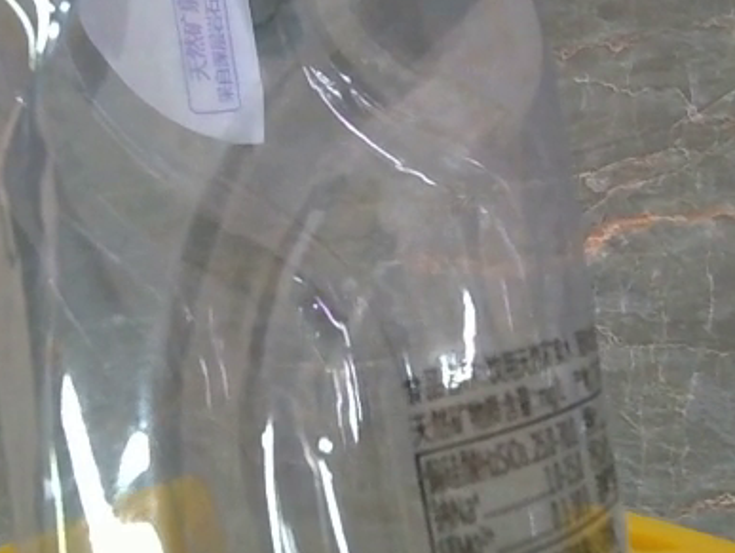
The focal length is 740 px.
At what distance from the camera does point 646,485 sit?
0.249 m

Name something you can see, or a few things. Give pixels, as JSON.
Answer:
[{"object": "transparent bottle", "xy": [299, 297]}]

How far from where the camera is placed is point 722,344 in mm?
255

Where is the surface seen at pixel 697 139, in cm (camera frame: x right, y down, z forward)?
(13.2, -5.5, 28.9)

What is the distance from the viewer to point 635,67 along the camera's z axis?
0.317m

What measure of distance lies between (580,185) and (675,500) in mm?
131

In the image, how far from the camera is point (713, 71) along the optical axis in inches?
11.72

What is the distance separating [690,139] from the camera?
0.954 feet

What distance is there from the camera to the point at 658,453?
0.825 ft

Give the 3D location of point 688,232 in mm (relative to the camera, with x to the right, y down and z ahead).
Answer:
(122, -17, 276)

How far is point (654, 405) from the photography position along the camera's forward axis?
258 mm

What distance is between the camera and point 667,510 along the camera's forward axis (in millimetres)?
243
